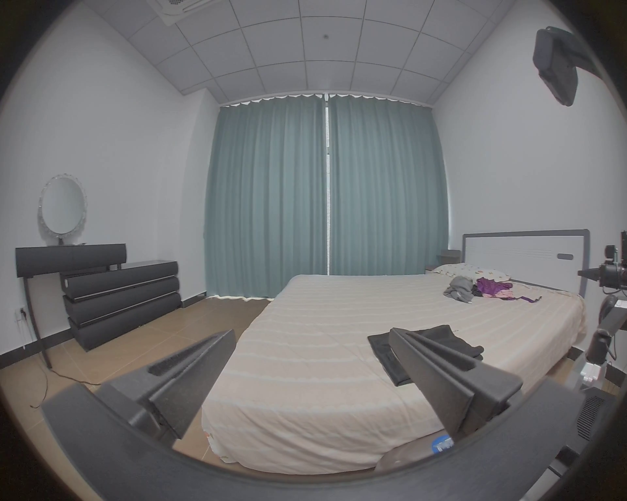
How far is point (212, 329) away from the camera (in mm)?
1273

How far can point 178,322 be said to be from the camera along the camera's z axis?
127.1 cm

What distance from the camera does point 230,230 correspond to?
204.0 cm

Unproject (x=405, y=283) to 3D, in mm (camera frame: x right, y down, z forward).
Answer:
(752, 266, 1264)

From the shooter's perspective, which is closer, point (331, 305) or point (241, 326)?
point (331, 305)

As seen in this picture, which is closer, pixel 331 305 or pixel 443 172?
pixel 331 305

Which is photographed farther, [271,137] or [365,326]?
[271,137]

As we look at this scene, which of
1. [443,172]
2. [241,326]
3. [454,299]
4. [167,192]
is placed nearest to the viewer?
[454,299]

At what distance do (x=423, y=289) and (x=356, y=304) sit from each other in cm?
59.8

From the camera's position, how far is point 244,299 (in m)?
2.121

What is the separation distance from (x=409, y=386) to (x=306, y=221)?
71.37 inches

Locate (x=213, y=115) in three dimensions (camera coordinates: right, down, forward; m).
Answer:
(-1.459, -1.987, 1.833)

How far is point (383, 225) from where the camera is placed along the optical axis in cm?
193.3

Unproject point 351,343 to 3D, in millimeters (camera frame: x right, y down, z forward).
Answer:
(122, 297, 494)

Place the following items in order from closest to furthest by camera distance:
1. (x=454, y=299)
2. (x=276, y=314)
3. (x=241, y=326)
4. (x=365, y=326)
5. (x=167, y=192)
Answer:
(x=365, y=326)
(x=276, y=314)
(x=454, y=299)
(x=241, y=326)
(x=167, y=192)

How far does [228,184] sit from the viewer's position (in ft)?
6.581

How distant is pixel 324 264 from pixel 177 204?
6.074 feet

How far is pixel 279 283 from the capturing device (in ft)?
6.751

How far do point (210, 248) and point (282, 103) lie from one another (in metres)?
2.268

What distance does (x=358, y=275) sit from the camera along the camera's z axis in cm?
197.8

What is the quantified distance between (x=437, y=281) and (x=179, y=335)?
7.305 ft

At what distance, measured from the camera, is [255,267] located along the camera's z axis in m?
2.064

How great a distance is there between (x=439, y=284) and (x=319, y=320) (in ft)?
3.656
